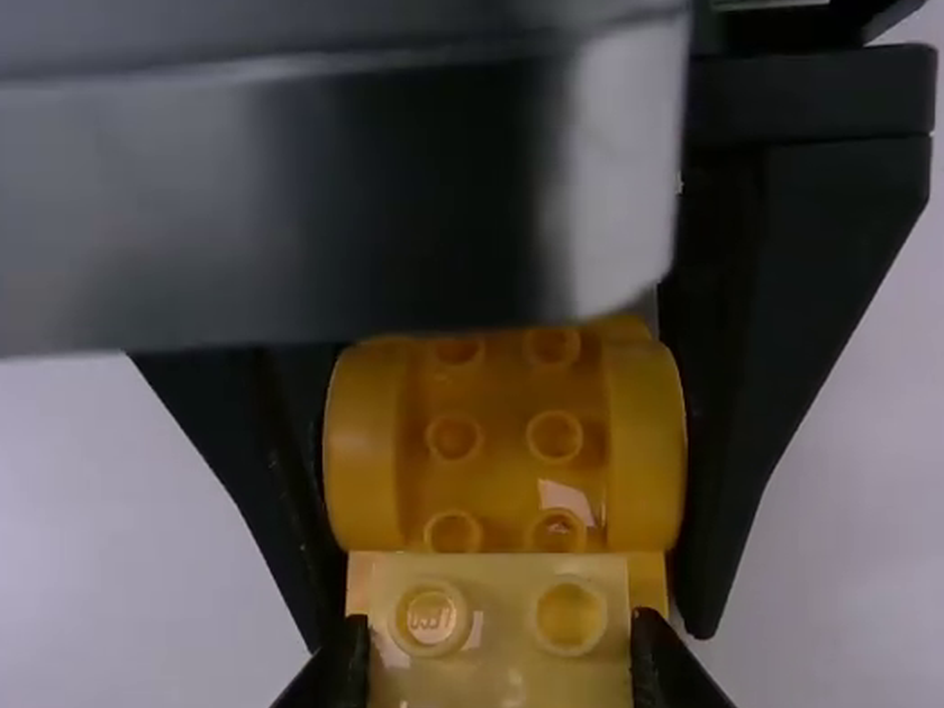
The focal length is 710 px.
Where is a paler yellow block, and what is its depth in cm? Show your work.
Location: (499, 676)
Opposite edges: (372, 685), (629, 685)
Size in the image = 629 - 372 = 257 px
True size ≈ 3.1 cm
Distance = focal length * true size / size in the image = 710 * 3.1 / 257 = 8.6 cm
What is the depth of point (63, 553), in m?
0.138
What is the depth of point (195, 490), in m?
0.141
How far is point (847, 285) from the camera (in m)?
0.080
